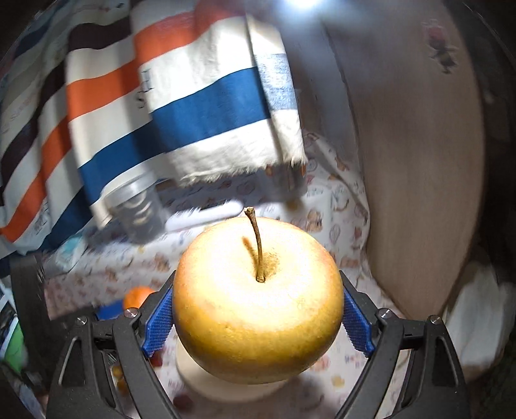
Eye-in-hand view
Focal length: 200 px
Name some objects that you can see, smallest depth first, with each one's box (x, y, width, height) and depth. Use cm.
orange fruit: [123, 286, 31, 24], 17.2 cm
clear plastic cup: [105, 173, 60, 71], 27.5 cm

